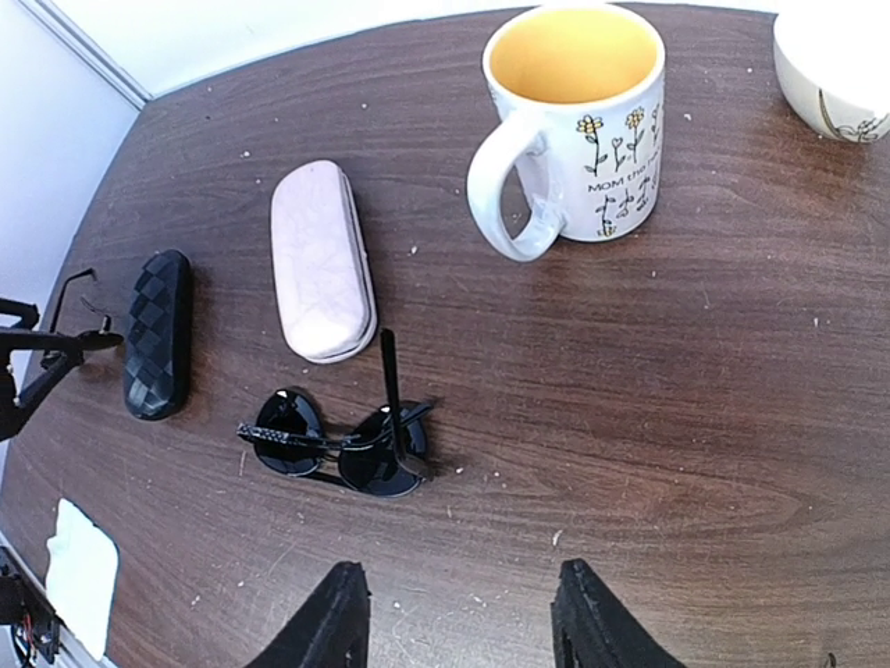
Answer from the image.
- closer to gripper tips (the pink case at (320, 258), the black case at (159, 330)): pink case
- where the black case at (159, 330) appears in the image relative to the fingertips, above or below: above
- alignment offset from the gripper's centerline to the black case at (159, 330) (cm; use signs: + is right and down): (-24.5, 4.9)
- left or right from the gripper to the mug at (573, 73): right
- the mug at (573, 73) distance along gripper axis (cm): 21.1
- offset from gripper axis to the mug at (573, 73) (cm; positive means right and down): (6.7, -12.7)
